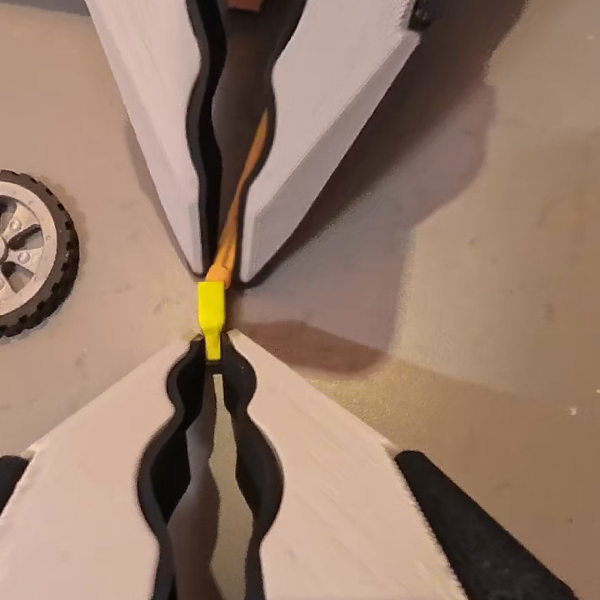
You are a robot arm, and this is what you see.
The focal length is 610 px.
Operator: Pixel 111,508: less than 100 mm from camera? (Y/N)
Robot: Y
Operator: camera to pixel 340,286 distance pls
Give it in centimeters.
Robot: 16.0 cm
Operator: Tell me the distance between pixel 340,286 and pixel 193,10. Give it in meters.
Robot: 0.070 m
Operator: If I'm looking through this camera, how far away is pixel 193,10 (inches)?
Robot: 4.8 in
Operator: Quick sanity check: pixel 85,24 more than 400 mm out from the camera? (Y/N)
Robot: N
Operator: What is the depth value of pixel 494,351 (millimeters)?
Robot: 154 mm
